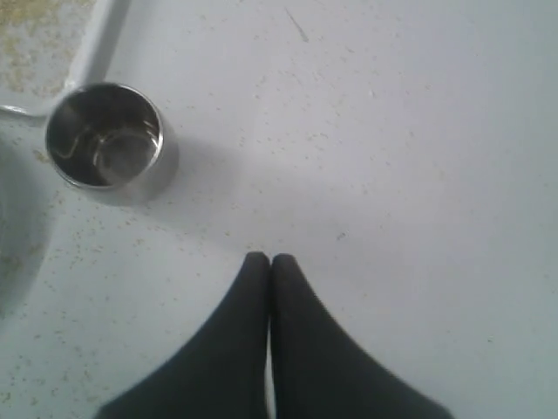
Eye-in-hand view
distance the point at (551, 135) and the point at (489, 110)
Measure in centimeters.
6.0 cm
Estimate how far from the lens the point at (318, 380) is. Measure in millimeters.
68 mm
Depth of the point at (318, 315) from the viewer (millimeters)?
93 mm
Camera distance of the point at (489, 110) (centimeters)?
38.6 cm
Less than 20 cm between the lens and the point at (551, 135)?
No
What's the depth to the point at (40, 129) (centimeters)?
34.0 cm
